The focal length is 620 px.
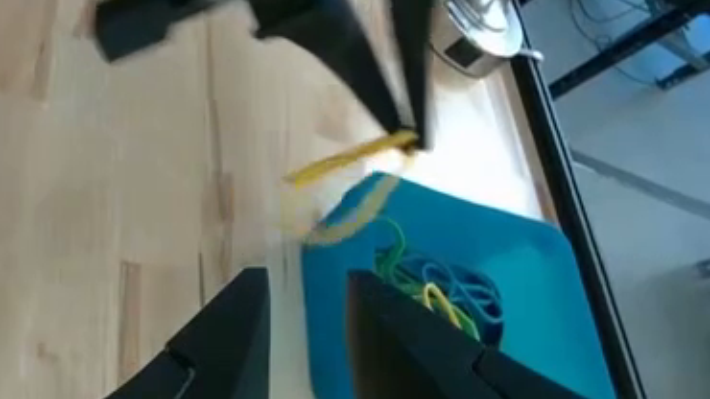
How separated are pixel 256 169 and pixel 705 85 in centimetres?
418.5

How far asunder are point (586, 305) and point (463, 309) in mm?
85

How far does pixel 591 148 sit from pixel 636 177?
310 mm

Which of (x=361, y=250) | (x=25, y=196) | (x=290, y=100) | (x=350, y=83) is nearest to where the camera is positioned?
(x=350, y=83)

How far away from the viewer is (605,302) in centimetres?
54.6

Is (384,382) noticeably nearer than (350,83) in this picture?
Yes

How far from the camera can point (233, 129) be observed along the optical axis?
38.1 cm

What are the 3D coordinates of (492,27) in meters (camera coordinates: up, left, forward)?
(0.156, -0.121, 0.589)

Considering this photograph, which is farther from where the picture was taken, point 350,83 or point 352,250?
point 352,250

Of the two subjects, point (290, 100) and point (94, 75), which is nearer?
point (94, 75)

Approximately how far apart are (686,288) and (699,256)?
0.922ft

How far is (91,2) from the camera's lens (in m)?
0.35

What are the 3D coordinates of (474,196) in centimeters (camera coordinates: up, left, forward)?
(0.2, -9.3, 51.9)

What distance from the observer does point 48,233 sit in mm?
276

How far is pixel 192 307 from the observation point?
0.31m

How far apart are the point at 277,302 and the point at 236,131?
0.358 feet

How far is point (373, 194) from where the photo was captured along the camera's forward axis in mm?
348

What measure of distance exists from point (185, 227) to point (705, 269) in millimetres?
2990

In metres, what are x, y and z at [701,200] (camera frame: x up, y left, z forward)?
(-0.004, -1.573, 3.132)

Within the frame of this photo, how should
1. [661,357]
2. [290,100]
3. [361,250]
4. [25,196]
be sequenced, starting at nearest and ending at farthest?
[25,196] < [361,250] < [290,100] < [661,357]

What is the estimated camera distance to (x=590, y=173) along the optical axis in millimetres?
2595

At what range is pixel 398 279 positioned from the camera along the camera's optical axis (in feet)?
1.27

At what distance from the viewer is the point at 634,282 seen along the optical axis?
243.2 cm
